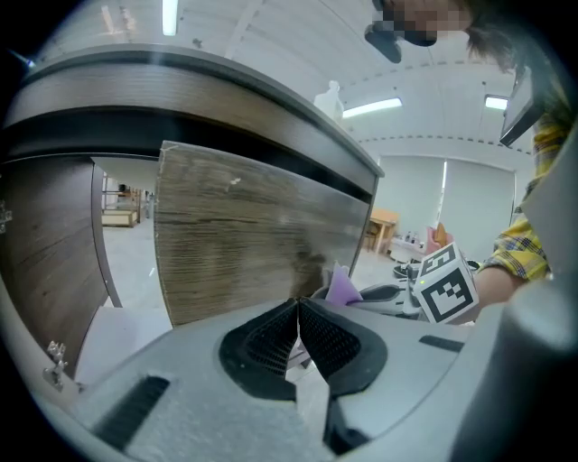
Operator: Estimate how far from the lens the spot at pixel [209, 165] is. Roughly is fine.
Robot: 0.11 m.
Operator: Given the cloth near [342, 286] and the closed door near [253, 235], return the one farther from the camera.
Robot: The cloth.
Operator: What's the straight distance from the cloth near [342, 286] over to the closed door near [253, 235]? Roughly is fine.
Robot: 0.17 m.
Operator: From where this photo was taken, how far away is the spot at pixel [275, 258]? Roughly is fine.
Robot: 0.18 m.
